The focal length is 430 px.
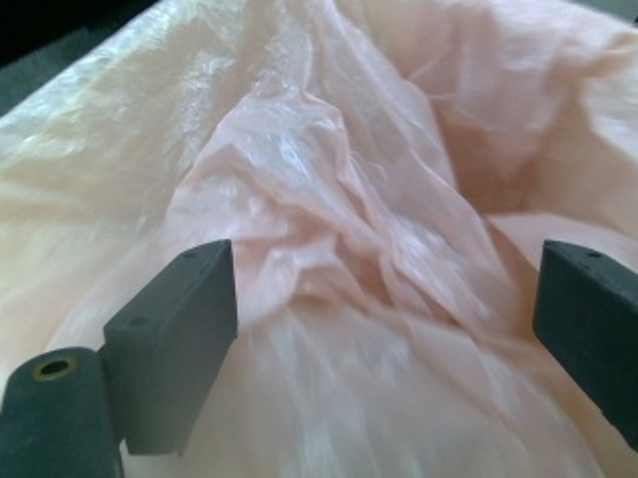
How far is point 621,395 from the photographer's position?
0.237 feet

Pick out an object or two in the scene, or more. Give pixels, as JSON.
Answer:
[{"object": "crumpled pink bag", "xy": [345, 200]}]

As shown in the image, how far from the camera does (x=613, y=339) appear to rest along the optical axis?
0.074m

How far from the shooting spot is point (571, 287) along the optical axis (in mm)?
85

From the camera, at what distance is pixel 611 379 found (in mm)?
75

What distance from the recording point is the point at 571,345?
0.086m
